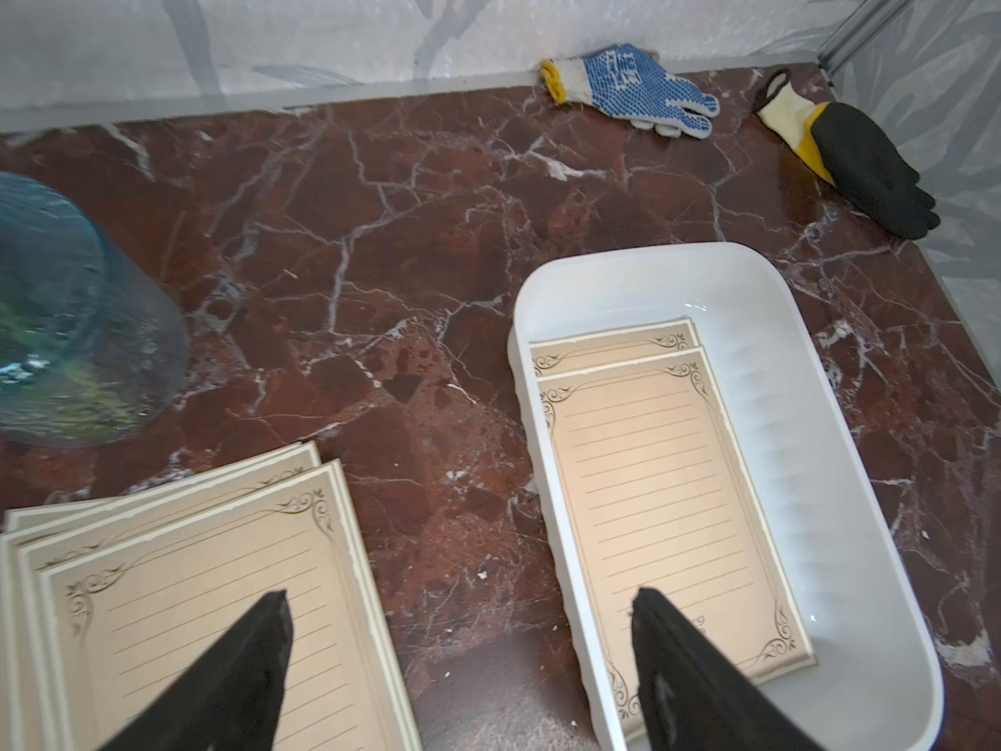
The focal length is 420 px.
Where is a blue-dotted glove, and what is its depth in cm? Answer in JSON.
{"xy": [615, 79], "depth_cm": 45.5}
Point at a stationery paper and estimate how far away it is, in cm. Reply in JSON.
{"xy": [578, 353], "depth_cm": 37.4}
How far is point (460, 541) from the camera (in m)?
0.317
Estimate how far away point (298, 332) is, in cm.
33.5
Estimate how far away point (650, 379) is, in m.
0.381
